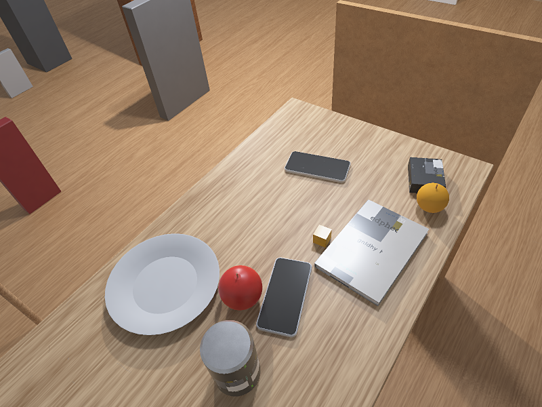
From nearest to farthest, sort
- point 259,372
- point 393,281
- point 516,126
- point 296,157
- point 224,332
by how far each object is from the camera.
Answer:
point 224,332 → point 259,372 → point 393,281 → point 296,157 → point 516,126

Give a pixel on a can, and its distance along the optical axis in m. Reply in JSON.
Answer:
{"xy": [231, 357], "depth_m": 0.517}

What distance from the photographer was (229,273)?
2.151ft

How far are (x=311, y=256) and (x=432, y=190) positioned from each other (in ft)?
0.882

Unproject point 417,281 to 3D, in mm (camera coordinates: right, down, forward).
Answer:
(260, 139, 692)

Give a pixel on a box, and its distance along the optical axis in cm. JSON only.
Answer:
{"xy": [425, 173], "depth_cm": 82.9}

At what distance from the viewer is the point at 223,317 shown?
2.212 feet

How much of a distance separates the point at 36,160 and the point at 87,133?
1.901 ft

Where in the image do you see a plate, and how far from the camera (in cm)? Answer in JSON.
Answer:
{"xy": [162, 284], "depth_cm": 72.3}

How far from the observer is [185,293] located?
0.707 m

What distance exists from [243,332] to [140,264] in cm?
30.9

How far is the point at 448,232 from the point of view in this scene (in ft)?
2.485

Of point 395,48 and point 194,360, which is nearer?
point 194,360

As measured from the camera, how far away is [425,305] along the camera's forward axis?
1564mm

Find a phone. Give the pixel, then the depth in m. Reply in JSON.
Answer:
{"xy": [318, 166], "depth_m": 0.896}

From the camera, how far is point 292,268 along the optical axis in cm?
71.9

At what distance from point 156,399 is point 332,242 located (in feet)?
1.307

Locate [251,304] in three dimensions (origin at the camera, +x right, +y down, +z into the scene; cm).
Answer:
(-3.3, 16.8, 64.8)

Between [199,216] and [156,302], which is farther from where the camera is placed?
[199,216]

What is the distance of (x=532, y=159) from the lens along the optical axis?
2061mm

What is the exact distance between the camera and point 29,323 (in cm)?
164.5
